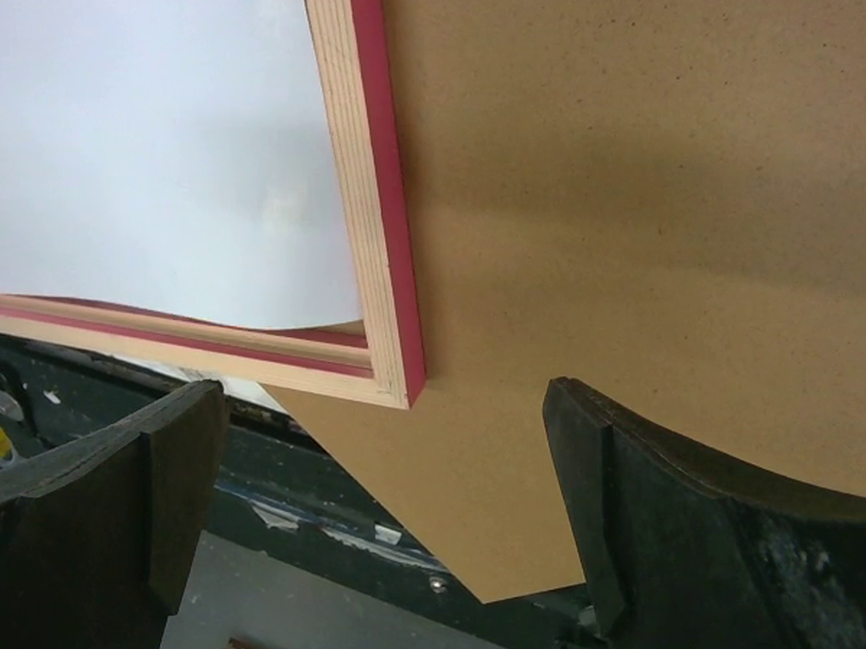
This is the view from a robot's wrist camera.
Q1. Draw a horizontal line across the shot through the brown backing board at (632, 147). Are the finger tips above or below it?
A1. below

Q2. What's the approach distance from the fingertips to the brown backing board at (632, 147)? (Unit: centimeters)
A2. 6.5cm

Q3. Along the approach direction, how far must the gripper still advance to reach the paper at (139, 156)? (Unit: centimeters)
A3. 13.1cm

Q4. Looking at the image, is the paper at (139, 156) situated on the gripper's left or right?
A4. left

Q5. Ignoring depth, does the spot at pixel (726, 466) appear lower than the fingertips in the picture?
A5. yes

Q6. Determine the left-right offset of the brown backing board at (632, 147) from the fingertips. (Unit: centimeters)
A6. 7.4cm right

